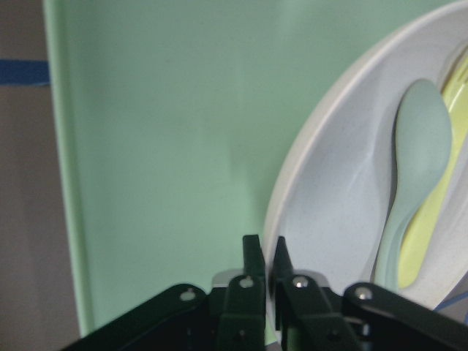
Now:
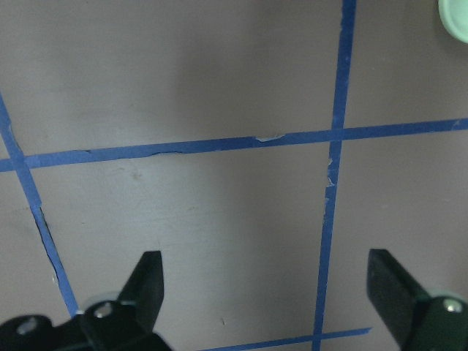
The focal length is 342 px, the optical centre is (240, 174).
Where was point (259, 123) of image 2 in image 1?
out of view
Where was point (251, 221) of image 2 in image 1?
out of view
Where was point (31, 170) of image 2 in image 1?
out of view
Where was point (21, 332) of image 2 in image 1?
on the gripper
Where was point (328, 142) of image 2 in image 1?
out of view
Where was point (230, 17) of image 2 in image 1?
out of view
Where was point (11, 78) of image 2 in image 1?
out of view
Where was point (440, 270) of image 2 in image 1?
out of view
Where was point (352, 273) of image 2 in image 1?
out of view
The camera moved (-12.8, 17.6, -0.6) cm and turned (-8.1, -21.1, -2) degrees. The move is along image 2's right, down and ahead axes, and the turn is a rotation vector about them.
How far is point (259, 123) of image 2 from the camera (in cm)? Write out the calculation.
Same point in image 1: out of view, so can't triangulate
Estimated depth ~ 25.8 cm
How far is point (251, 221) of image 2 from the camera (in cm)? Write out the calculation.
Same point in image 1: out of view, so can't triangulate
Estimated depth ~ 29.6 cm
